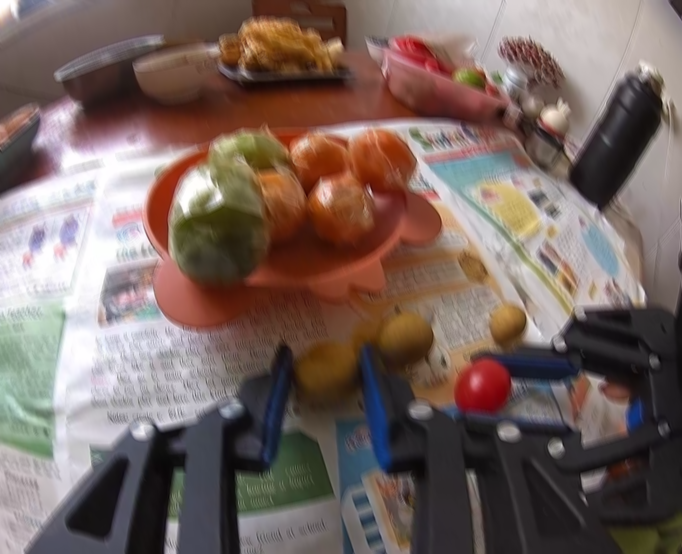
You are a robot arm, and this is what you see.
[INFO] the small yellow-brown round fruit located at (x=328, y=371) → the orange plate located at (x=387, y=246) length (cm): 6.9
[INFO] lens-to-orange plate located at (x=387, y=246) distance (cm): 14.6
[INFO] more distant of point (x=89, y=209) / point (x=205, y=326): point (x=89, y=209)
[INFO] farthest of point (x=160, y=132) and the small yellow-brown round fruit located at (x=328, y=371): point (x=160, y=132)
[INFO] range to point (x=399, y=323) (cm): 12.8
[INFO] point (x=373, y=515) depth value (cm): 9.2
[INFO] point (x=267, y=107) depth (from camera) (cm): 28.6
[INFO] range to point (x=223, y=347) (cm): 12.3
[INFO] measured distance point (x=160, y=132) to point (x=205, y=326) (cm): 24.3
